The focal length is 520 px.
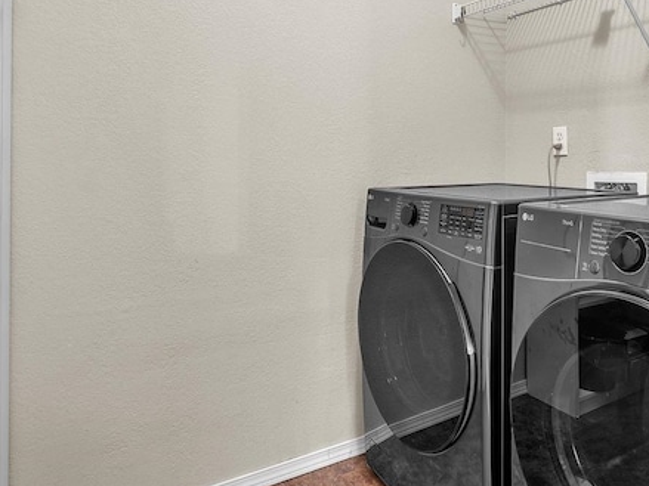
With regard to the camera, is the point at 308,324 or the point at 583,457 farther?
the point at 308,324

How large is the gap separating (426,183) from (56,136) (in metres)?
1.32

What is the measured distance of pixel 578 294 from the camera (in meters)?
1.12

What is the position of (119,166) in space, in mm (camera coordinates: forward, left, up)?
(1525, 598, 225)

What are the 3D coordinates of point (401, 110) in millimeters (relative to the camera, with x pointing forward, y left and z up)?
(2001, -296, 513)

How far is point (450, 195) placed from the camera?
1512 mm

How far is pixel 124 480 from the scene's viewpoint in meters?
1.62

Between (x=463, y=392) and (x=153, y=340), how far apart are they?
3.03 ft

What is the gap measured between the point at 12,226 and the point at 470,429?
1.33m

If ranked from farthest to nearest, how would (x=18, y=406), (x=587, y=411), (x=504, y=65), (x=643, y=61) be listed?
1. (x=504, y=65)
2. (x=643, y=61)
3. (x=18, y=406)
4. (x=587, y=411)

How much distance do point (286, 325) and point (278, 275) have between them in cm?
18

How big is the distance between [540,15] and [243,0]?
47.9 inches

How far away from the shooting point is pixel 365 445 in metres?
1.99

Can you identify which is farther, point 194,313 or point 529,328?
point 194,313

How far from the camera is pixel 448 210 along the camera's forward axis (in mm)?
1477

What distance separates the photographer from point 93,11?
4.76ft

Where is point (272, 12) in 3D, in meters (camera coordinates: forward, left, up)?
(1.72, 0.17, 0.77)

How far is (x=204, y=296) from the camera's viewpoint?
1.69 m

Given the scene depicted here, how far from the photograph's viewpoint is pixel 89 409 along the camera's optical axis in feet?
5.08

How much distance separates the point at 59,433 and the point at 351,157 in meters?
1.26

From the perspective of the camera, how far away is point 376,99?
6.37 ft

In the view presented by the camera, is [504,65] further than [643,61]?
Yes

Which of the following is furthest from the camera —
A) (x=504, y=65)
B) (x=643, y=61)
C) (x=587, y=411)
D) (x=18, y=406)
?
(x=504, y=65)
